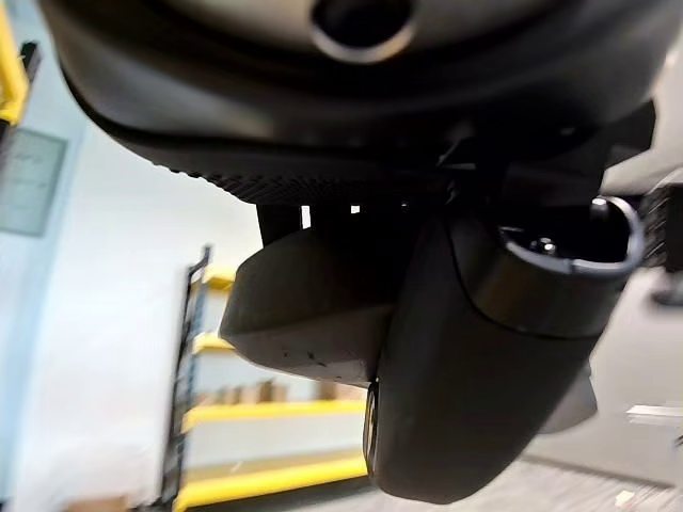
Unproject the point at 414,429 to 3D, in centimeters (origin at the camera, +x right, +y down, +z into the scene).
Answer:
(1.4, 4.0, 8.1)

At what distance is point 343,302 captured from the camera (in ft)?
0.299

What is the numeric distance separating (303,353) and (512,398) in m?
0.061

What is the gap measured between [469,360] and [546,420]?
0.029 meters

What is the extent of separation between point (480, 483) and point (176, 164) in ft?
0.365

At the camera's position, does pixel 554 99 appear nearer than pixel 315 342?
Yes

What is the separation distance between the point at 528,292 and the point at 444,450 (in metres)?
0.049

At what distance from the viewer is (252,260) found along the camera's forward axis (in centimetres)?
12.0

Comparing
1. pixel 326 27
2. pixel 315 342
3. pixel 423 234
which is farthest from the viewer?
pixel 315 342

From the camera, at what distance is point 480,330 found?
63 mm

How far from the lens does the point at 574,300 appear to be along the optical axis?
0.059 meters

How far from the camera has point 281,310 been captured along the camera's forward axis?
100 millimetres

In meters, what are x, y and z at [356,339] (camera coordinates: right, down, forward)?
(0.000, 0.021, 0.095)

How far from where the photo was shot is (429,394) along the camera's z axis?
74mm

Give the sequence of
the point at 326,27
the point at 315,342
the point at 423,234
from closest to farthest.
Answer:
the point at 326,27, the point at 423,234, the point at 315,342

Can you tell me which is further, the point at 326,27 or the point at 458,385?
the point at 458,385

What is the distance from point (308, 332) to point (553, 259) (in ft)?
0.215

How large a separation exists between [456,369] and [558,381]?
21 millimetres

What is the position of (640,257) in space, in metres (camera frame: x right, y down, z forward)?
(0.054, -0.002, 0.062)

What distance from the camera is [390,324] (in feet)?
0.289

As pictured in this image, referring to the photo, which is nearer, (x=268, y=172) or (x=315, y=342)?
(x=268, y=172)

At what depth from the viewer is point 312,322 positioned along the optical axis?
0.094m

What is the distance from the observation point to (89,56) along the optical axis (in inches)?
1.88
